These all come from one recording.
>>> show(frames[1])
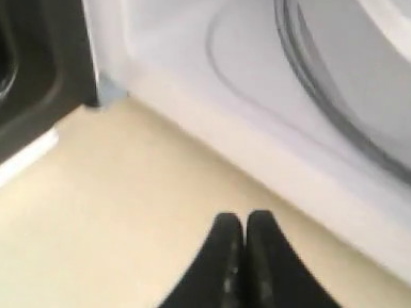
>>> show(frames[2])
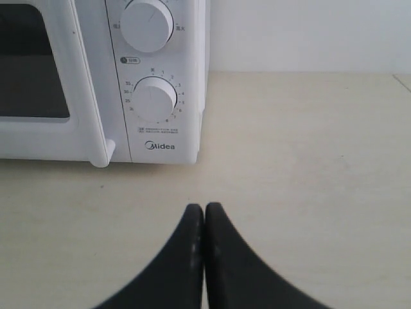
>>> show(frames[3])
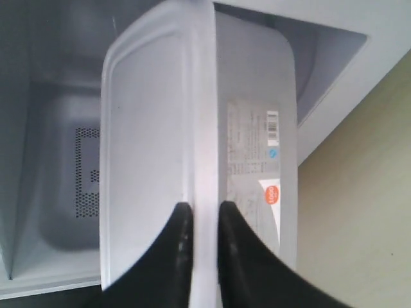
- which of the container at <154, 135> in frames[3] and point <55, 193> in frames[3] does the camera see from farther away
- point <55, 193> in frames[3]
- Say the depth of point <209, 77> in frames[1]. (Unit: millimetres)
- approximately 242 mm
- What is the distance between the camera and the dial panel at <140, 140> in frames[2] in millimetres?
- approximately 367 mm
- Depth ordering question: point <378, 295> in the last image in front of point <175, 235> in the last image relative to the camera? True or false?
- false
